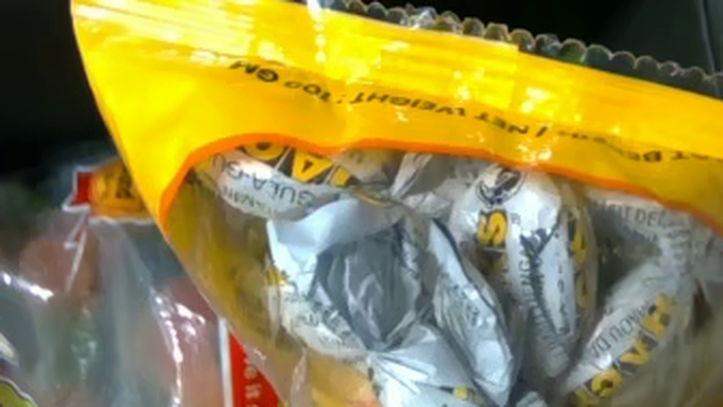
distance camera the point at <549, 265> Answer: 73 mm
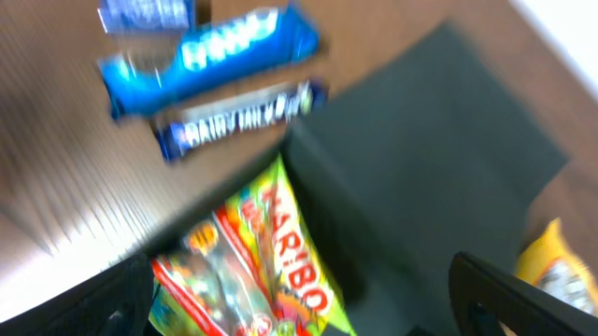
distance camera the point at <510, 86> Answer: 333 mm
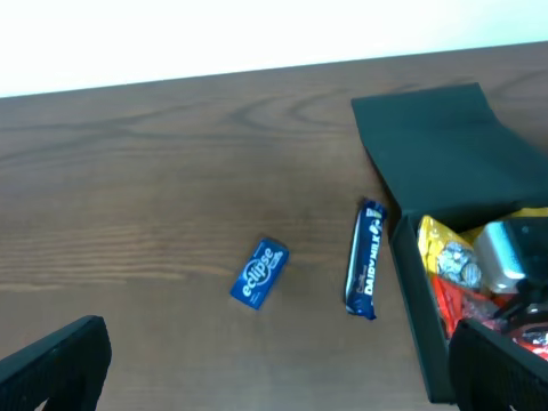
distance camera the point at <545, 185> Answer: 407 mm
